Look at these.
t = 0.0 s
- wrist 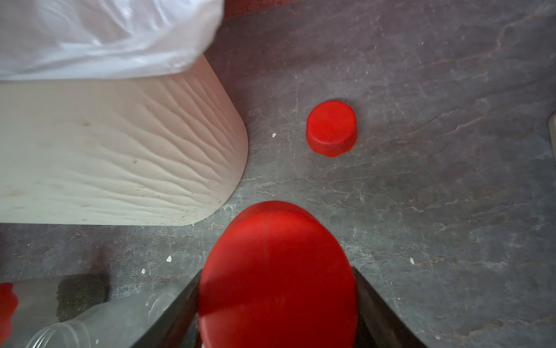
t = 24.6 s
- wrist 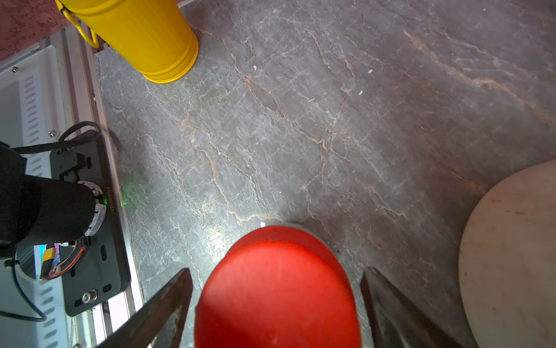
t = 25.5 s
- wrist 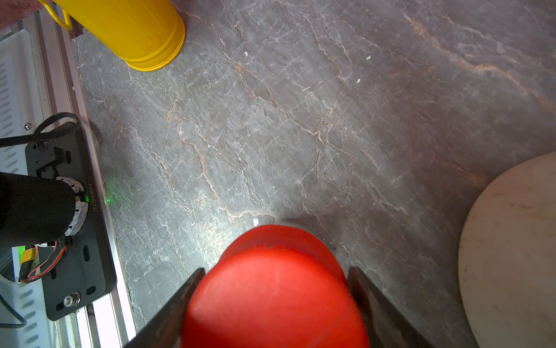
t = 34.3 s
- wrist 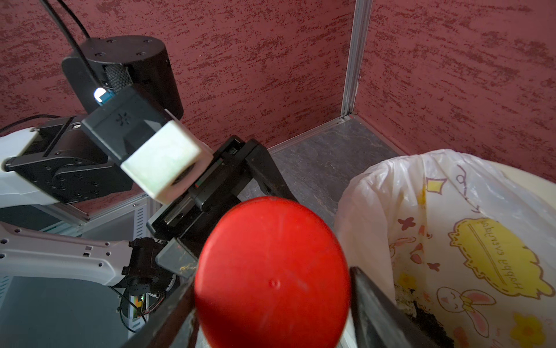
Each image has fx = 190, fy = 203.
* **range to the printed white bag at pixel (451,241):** 25.4 cm
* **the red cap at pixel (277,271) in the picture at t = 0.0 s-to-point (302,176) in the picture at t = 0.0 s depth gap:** 20.0 cm
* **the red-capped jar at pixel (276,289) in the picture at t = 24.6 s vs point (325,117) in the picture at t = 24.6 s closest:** the red-capped jar at pixel (276,289) in the picture at t = 24.6 s
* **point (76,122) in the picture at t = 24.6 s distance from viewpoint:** 28.4 cm
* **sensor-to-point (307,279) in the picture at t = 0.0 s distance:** 7.8 cm
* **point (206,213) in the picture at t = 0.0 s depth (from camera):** 28.2 cm
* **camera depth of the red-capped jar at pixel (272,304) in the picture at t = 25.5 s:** 6.5 cm
